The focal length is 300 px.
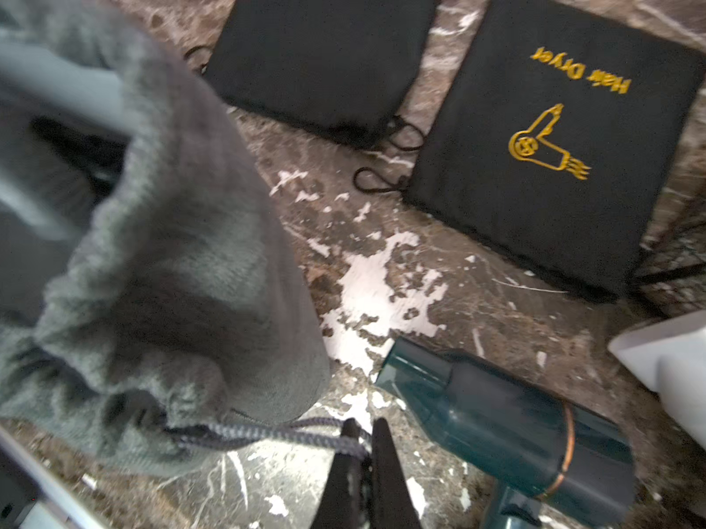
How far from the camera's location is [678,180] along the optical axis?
0.862ft

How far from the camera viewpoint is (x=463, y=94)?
0.921ft

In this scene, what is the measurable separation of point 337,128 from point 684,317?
0.300 meters

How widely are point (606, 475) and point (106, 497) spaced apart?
0.369 meters

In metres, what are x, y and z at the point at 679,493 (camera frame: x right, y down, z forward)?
(0.252, 0.165, 0.220)

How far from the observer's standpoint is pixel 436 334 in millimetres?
254

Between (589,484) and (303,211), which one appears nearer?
(589,484)

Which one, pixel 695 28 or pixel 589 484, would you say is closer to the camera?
pixel 589 484

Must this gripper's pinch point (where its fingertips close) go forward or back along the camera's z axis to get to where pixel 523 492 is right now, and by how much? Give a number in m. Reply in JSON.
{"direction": "forward", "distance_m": 0.092}

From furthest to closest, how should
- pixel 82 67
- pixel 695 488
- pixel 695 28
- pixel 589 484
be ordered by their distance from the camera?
pixel 695 28 → pixel 695 488 → pixel 589 484 → pixel 82 67

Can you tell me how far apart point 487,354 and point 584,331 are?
8.4 centimetres

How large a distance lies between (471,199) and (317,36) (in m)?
0.217

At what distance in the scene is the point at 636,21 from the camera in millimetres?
295

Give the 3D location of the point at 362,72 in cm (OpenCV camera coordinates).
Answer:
(0.9, -17.3, 28.8)

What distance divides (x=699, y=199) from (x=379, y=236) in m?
0.291

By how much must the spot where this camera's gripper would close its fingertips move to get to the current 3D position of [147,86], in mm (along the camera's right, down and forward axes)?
(-41, -82, -39)

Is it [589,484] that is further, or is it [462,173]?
[462,173]

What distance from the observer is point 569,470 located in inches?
6.74

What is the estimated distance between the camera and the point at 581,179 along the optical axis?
26.3cm

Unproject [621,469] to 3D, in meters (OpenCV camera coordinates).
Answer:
(0.161, 0.114, 0.171)

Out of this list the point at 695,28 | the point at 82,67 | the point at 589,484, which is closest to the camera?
the point at 82,67

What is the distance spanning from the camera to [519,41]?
0.288m

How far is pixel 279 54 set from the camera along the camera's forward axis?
299 millimetres

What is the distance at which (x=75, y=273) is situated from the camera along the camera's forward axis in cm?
5.6

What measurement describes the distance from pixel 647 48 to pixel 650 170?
117 millimetres

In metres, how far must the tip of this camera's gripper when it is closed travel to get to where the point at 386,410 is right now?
0.166

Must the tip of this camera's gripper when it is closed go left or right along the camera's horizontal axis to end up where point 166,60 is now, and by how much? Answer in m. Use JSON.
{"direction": "left", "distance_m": 0.040}
